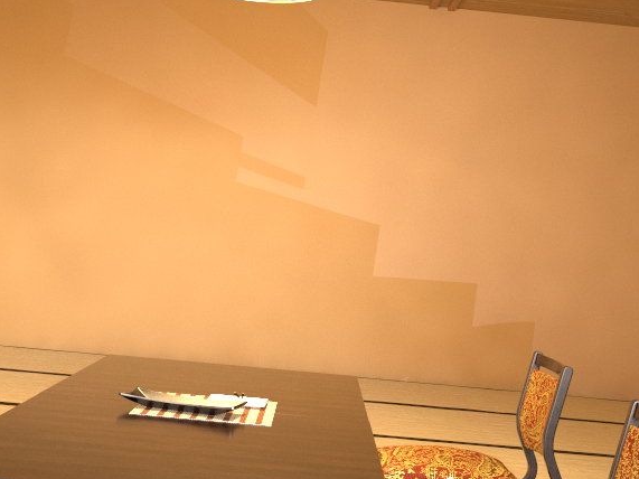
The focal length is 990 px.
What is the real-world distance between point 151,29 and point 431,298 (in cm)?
256

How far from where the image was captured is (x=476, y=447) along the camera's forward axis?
4566mm

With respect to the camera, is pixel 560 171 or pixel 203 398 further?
pixel 560 171

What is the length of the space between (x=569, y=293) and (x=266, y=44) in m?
2.61

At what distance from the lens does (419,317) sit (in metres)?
6.59

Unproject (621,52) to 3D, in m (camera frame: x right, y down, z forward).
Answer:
(2.02, -1.25, 6.58)

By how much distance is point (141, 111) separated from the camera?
6.59m

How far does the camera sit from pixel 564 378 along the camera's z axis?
129 inches

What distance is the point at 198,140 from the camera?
6584mm

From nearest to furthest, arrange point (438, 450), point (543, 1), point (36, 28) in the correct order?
point (438, 450), point (543, 1), point (36, 28)

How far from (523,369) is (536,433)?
3.11m

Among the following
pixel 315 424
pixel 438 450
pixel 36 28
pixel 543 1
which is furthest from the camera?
pixel 36 28

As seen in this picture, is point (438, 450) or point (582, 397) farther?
point (582, 397)

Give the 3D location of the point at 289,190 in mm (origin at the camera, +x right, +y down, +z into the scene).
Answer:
(-199, -322, 6587)

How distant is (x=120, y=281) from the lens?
6.59 metres

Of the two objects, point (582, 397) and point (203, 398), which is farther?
point (582, 397)

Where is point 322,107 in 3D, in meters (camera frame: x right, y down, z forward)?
(0.02, -0.87, 6.58)

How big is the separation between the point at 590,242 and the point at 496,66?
1332 millimetres

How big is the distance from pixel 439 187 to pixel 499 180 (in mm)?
407

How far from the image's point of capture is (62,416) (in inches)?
105

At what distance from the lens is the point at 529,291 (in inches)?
259

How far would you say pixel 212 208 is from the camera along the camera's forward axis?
6.59m

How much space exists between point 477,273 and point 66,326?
8.98 feet
